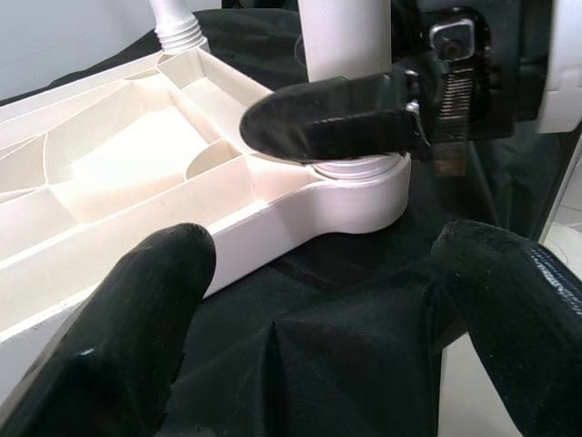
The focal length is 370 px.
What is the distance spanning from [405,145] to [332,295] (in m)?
0.085

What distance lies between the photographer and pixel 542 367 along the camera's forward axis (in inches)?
2.49

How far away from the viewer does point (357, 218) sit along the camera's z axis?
19.0 cm

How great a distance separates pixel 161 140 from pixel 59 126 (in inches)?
2.66

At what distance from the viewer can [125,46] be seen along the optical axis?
18.92 inches

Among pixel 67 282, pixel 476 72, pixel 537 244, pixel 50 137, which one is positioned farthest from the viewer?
pixel 50 137

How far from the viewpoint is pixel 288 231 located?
0.186 meters

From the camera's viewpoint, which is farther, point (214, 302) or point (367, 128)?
point (214, 302)

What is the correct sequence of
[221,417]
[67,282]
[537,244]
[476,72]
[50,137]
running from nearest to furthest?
[537,244] < [476,72] < [221,417] < [67,282] < [50,137]

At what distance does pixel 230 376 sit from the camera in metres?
0.153

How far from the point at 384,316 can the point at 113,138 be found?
24.5 cm

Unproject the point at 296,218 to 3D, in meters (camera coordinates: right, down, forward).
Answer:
(0.002, 0.000, 0.184)

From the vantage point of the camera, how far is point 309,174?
18.2cm

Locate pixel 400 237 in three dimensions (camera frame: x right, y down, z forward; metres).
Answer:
(0.055, 0.009, 0.194)

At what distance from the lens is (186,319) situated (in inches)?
3.10

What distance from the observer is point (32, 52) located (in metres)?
0.435

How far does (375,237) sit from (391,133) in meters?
0.093

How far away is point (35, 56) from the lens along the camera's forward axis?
43.8 centimetres

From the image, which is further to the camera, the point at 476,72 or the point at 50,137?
the point at 50,137

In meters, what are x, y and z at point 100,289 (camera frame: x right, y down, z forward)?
(-0.034, 0.012, 0.067)

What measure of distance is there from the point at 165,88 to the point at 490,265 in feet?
0.978

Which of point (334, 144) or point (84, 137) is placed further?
point (84, 137)
